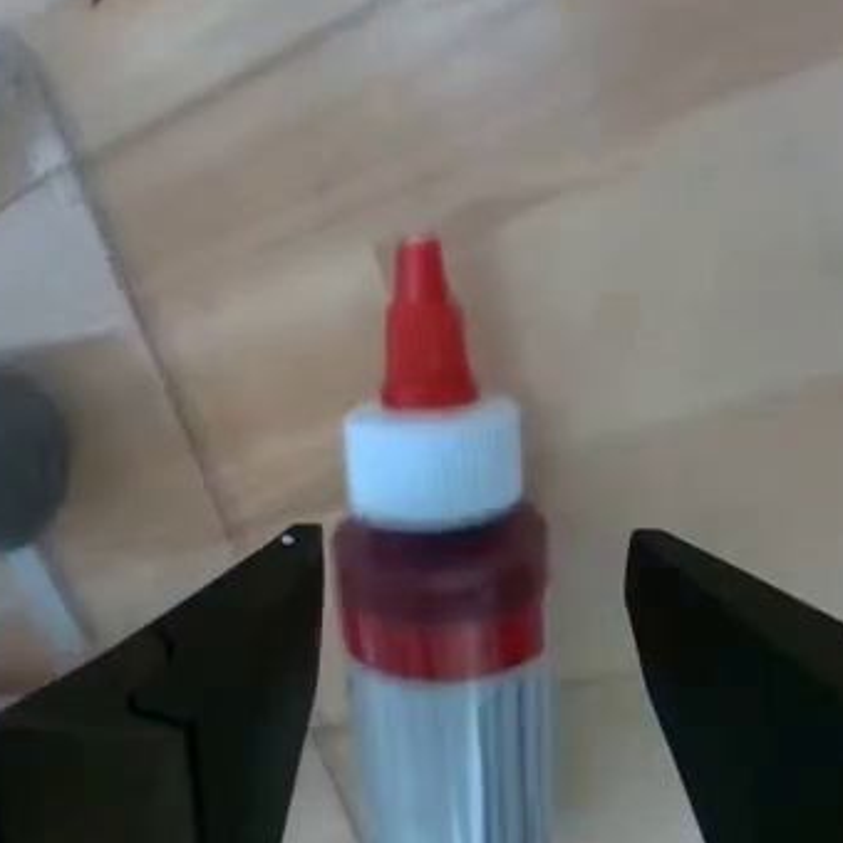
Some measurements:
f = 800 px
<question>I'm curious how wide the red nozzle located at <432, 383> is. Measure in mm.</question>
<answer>12 mm</answer>
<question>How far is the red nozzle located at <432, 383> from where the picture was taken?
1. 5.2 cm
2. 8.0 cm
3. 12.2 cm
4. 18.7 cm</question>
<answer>3.</answer>
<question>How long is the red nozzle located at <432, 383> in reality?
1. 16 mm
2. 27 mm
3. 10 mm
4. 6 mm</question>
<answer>2.</answer>
